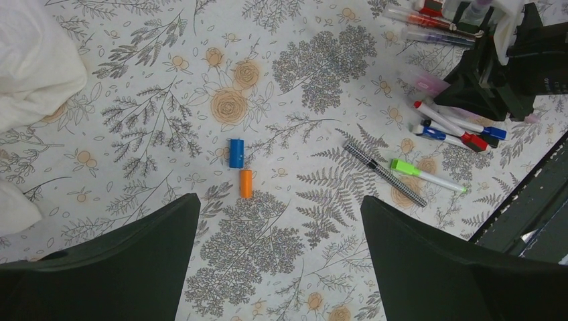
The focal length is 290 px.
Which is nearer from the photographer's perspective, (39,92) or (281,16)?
(39,92)

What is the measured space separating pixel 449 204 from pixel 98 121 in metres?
0.425

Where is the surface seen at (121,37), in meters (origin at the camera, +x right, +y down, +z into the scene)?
(-0.170, -0.131, 0.296)

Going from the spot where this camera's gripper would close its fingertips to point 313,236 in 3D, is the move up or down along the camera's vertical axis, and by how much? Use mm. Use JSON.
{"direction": "down", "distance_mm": 67}

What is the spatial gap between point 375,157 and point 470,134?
122 millimetres

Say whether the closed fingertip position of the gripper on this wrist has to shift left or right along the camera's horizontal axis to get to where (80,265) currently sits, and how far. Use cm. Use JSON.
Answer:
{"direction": "left", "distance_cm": 4.3}

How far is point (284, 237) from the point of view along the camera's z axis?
33.4 cm

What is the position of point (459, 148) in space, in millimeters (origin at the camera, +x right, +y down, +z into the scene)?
(226, -20, 371)

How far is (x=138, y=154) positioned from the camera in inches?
11.92

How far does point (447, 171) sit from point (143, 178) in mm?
367

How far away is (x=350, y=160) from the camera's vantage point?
34.5cm

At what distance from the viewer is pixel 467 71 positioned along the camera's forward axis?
243 millimetres

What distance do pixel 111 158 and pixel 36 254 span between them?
12.1 centimetres

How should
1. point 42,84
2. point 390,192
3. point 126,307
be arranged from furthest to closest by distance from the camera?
point 390,192, point 42,84, point 126,307

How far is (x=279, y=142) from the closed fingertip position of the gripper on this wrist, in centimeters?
18.5

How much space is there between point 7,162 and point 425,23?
0.482 metres

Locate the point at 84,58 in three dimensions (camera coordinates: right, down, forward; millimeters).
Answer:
(-205, -107, 290)

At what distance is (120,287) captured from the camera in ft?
0.255

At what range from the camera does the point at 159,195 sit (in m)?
0.308

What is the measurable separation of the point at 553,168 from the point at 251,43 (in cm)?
44.2

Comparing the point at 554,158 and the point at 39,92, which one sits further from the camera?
the point at 554,158

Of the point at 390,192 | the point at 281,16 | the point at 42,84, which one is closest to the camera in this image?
the point at 42,84

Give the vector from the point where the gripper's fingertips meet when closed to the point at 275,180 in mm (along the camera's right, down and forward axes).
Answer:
(-9, 1, 180)

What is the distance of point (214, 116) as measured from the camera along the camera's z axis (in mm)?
315

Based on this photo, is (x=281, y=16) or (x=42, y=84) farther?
(x=281, y=16)

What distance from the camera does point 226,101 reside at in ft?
1.041

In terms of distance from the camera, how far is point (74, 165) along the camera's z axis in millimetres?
292
